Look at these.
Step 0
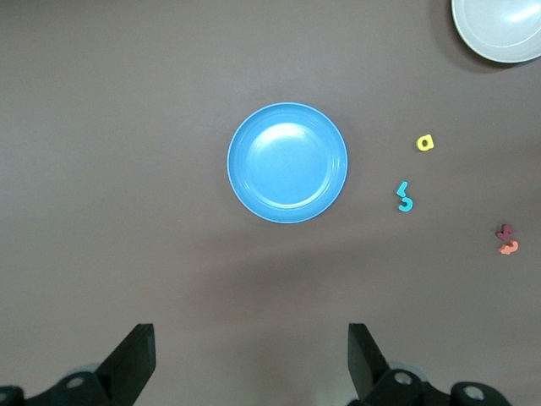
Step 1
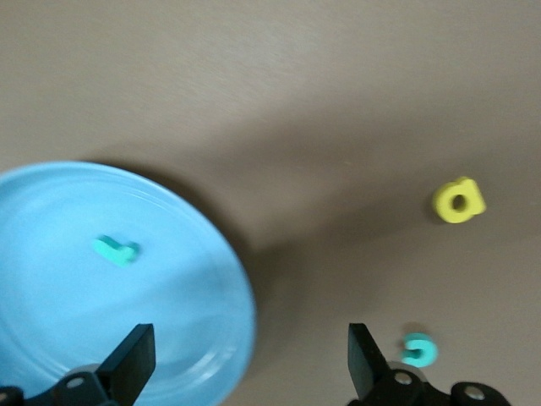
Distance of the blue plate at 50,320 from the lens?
228 mm
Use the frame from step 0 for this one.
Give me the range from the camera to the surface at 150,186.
575 mm
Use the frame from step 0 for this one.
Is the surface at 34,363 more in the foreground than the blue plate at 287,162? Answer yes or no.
no
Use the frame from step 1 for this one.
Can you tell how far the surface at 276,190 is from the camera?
204 mm
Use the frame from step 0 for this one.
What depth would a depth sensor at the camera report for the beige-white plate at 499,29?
510 mm
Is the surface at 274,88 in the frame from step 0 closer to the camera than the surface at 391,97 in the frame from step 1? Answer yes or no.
no
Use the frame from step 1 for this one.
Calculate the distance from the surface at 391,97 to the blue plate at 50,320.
269 mm
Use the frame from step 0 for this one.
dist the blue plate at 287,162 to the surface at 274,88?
121 mm
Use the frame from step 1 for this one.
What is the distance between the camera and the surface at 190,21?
178 mm
